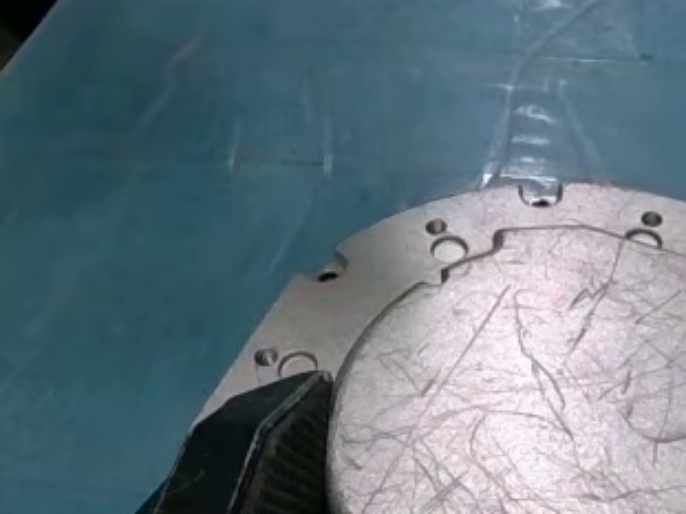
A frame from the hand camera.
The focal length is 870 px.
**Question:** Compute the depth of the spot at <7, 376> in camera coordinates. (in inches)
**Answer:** 6.7

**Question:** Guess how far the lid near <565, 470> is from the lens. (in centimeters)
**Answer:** 8.5

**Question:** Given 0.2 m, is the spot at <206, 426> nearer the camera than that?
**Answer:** Yes

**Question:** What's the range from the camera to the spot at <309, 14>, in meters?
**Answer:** 0.244

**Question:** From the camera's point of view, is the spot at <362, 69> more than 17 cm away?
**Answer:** Yes

